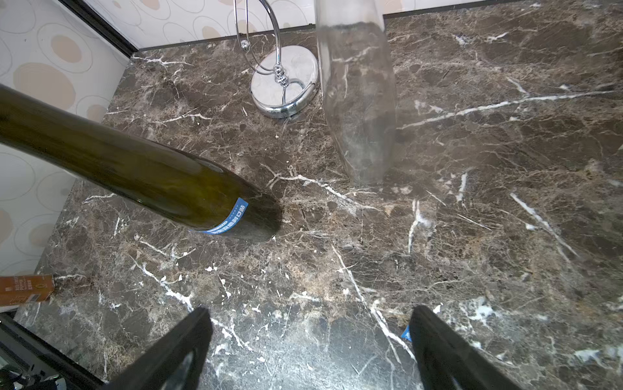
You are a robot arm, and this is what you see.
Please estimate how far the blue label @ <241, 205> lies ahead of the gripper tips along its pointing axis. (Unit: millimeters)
165
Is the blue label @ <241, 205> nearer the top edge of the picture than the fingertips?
yes
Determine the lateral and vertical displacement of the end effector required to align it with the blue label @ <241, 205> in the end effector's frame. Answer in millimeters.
85 left, then 40 down
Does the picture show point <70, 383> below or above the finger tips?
below
